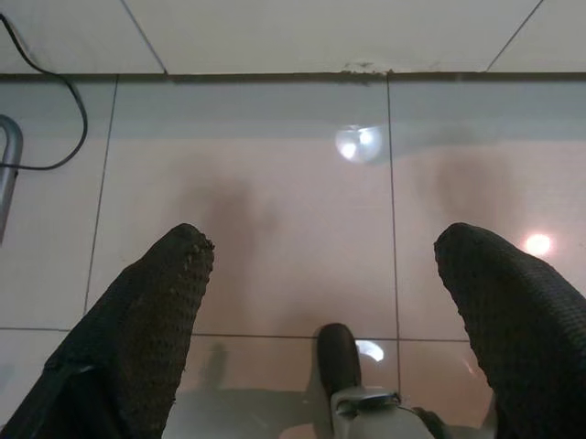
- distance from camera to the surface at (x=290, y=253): 663 millimeters
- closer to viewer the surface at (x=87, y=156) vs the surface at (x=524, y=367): the surface at (x=524, y=367)
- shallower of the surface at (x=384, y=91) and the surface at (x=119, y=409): the surface at (x=119, y=409)
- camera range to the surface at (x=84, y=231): 695 millimeters
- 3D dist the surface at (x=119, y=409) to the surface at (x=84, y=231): 734 millimeters
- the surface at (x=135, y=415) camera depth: 64 millimeters
